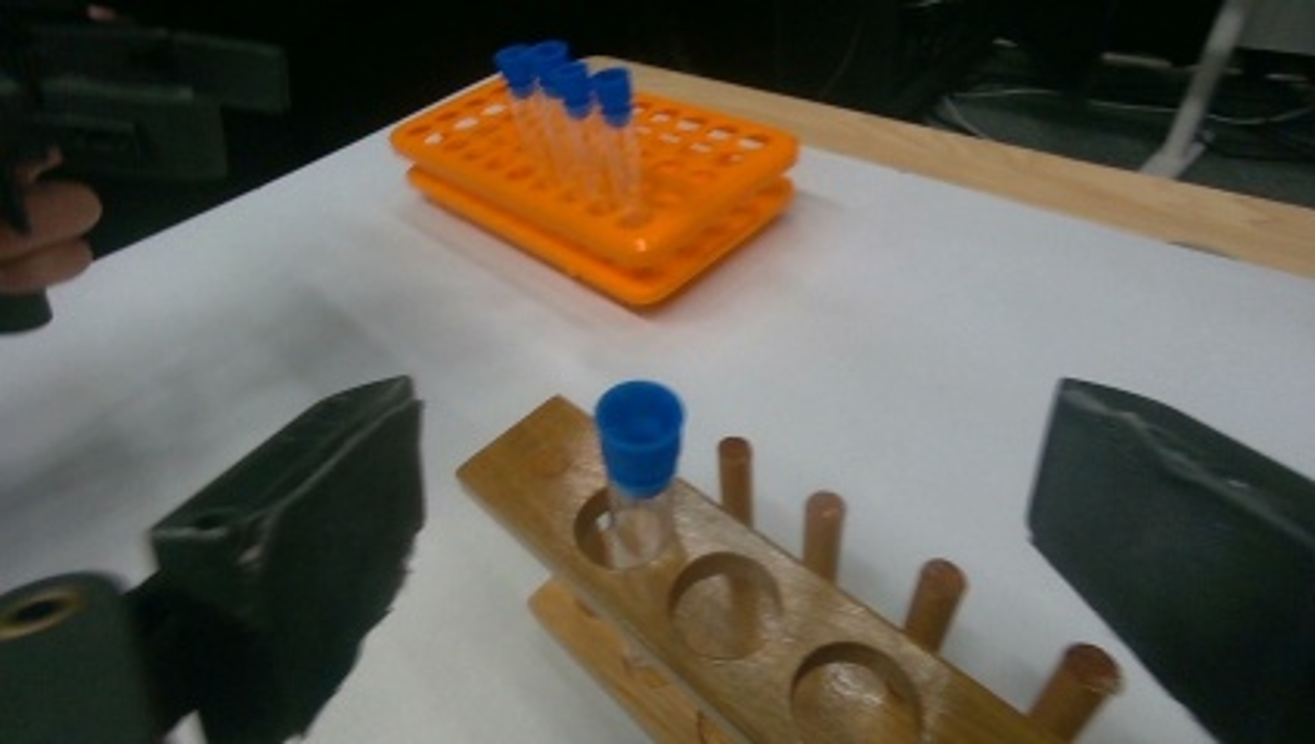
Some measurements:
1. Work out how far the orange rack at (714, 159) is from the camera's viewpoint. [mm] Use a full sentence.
From the look of it, the orange rack at (714, 159) is 350 millimeters from the camera.
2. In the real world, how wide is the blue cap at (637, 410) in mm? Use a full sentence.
The width across the blue cap at (637, 410) works out to 14 millimeters.
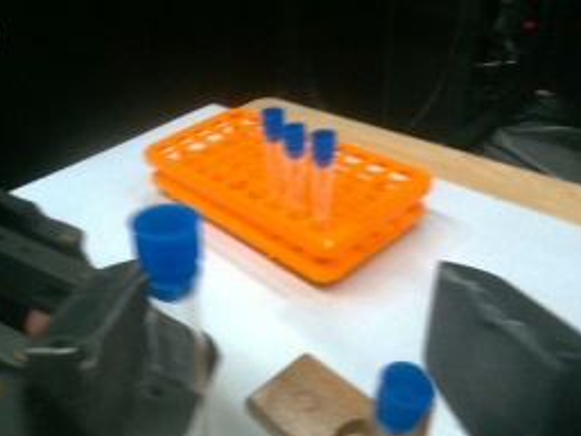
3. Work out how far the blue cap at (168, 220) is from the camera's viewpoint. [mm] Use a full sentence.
From the look of it, the blue cap at (168, 220) is 112 millimeters from the camera.
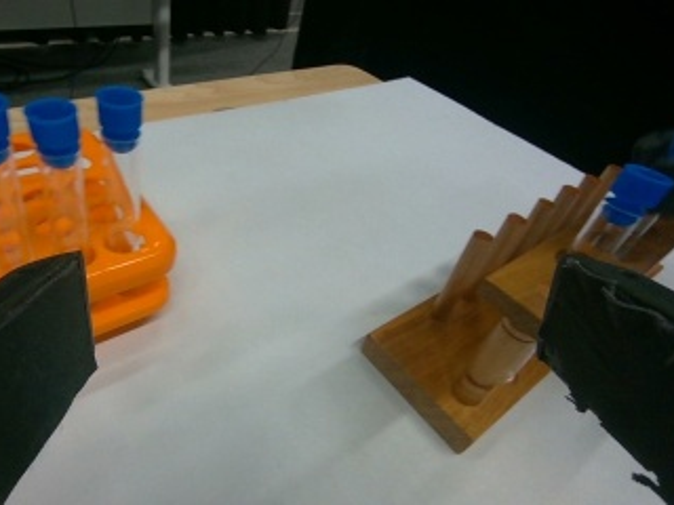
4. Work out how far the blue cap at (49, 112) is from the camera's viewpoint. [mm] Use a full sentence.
From the look of it, the blue cap at (49, 112) is 148 millimeters from the camera.
